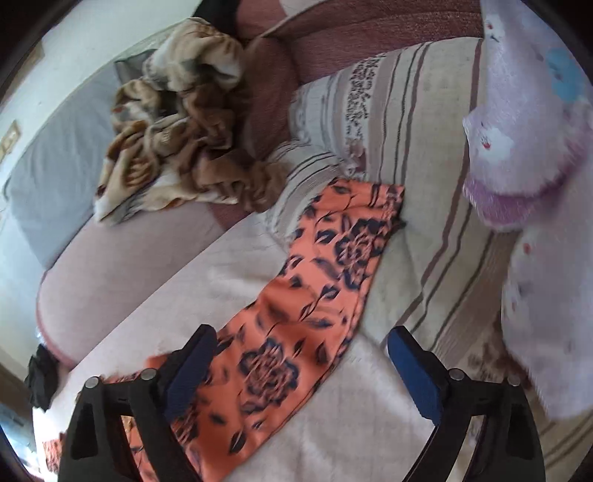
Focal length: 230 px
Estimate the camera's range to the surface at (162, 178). 357 mm, roughly.
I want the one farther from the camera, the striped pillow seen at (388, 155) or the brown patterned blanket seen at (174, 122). Farther: the brown patterned blanket
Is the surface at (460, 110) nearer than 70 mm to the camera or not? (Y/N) N
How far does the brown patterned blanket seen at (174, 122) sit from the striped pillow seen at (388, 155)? Looks like 399 mm.
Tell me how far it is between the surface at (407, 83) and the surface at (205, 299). The distance is about 386 mm.
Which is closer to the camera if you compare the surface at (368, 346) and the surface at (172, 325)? The surface at (368, 346) is closest.
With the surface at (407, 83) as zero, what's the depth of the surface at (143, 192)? 180 mm behind.
